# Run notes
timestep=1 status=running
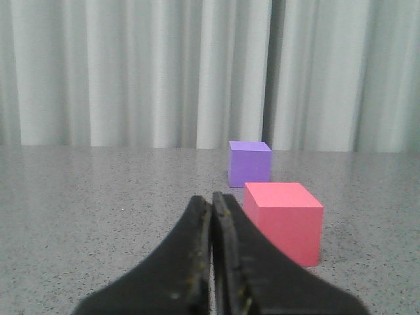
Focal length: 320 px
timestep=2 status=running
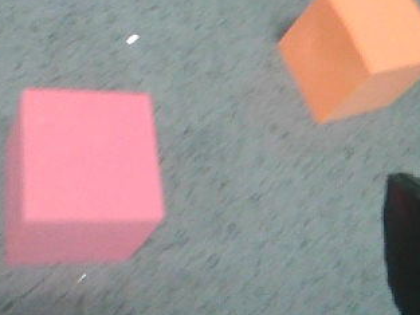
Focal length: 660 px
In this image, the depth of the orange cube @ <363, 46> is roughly 0.373 m.
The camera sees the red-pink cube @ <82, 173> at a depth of 0.278 m.
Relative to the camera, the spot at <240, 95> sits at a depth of 0.406 m.
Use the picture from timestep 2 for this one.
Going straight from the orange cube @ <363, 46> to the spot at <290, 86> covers 0.064 m.
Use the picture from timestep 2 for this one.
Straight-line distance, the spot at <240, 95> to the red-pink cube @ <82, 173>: 0.154 m.
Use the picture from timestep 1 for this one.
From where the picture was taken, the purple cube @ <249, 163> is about 0.486 m away.
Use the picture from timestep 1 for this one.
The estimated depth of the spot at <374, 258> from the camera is 0.322 m.
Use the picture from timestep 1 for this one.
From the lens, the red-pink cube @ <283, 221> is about 0.291 m away.
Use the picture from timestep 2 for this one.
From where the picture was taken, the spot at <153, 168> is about 0.291 m away.
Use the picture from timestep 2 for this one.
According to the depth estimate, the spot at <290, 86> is 0.424 m from the camera.
